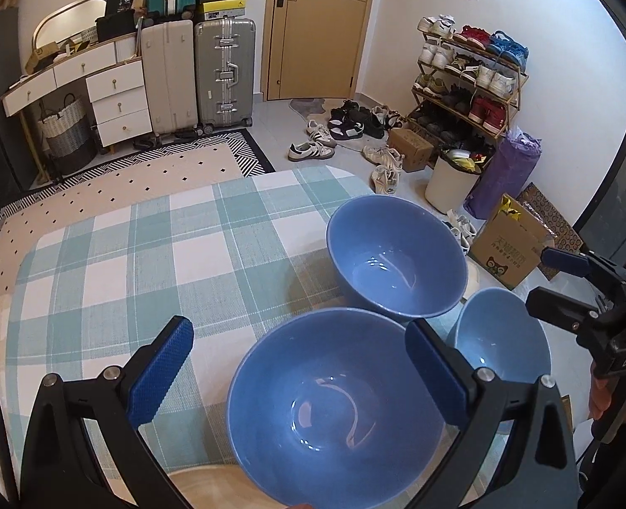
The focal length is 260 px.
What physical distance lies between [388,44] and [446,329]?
2509mm

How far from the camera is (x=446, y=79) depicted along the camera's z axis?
1304mm

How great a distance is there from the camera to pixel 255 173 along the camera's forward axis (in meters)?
1.320

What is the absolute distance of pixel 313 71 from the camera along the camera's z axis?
1978 millimetres

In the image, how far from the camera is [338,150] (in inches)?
63.45

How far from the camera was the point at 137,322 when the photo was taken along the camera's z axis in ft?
0.873

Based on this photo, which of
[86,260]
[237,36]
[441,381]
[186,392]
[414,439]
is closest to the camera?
[441,381]

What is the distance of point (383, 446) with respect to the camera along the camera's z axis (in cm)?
20.3

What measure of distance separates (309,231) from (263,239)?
2.96 inches

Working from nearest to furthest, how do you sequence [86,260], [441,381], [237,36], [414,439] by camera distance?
[441,381]
[414,439]
[86,260]
[237,36]

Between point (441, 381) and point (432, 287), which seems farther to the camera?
point (432, 287)

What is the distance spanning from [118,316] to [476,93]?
1.924 metres

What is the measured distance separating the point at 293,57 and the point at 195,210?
7.123 feet

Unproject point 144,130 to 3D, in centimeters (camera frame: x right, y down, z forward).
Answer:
(-109.3, -80.5, 127.4)

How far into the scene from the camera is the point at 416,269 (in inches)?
13.24

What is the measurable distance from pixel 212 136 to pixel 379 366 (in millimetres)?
1740

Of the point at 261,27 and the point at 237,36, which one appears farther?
the point at 261,27

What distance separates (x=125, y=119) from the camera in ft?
3.740

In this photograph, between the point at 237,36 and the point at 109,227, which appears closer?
the point at 109,227

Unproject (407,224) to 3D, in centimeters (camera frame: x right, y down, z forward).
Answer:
(13.2, -4.0, 34.0)

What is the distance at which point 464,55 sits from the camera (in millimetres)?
1041

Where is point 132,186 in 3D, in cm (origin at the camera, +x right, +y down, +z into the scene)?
(-101.5, -37.8, 114.7)

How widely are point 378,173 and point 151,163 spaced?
136.0 centimetres
